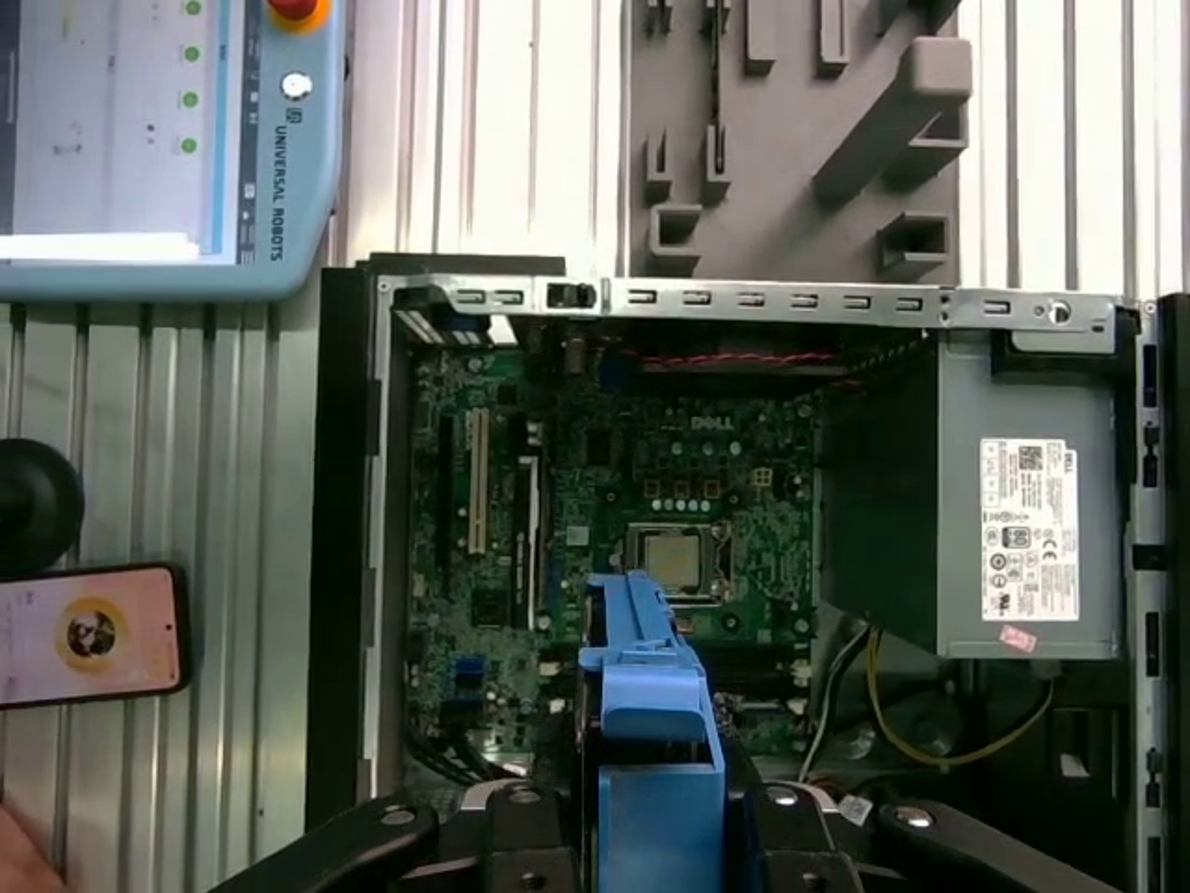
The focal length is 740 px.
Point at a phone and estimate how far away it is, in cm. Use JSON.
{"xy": [84, 633], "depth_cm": 43.9}
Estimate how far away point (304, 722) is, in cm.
45.3
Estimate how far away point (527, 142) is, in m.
0.47
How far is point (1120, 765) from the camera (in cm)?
30.7
